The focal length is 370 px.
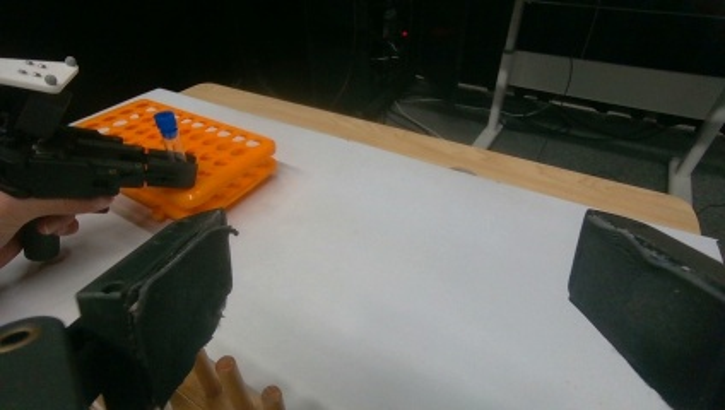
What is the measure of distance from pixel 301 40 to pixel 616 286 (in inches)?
67.25

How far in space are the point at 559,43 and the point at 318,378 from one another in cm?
191.3

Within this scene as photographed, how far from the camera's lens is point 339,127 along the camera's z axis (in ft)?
1.88

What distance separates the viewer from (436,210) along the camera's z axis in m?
0.38

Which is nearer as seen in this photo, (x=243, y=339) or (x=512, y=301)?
(x=243, y=339)

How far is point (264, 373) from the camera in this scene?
0.831ft

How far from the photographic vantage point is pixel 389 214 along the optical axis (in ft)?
1.25

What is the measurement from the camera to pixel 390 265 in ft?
1.07

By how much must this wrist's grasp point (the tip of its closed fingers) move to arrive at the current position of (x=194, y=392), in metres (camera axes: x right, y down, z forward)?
(-0.111, 0.109, 0.113)

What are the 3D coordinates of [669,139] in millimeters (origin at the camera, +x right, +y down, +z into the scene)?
(1430, -303, 1713)

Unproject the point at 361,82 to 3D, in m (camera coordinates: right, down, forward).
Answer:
(0.000, -0.548, 1.675)

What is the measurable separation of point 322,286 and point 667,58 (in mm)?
1946

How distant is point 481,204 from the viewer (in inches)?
15.40

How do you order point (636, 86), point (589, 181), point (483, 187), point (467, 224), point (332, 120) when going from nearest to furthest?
point (467, 224)
point (483, 187)
point (589, 181)
point (332, 120)
point (636, 86)

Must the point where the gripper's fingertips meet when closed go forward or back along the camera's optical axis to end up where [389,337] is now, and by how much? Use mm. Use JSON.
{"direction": "forward", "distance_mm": 160}

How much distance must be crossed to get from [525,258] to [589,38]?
1.74 meters

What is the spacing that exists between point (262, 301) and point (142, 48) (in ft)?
4.06

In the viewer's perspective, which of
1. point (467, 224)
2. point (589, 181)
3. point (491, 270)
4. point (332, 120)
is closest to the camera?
point (491, 270)

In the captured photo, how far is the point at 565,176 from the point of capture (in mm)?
461

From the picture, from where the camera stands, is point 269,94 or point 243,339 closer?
point 243,339

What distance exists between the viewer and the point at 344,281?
1.030ft

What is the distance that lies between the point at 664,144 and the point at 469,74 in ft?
3.32

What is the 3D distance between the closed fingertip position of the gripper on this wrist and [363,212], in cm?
27.1

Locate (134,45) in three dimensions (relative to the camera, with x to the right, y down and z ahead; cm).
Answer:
(-71.6, -50.1, 116.0)

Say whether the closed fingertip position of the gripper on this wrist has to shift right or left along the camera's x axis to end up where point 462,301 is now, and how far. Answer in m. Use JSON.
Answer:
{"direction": "right", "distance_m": 0.072}

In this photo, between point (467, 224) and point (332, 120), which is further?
point (332, 120)

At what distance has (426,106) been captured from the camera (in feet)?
6.78
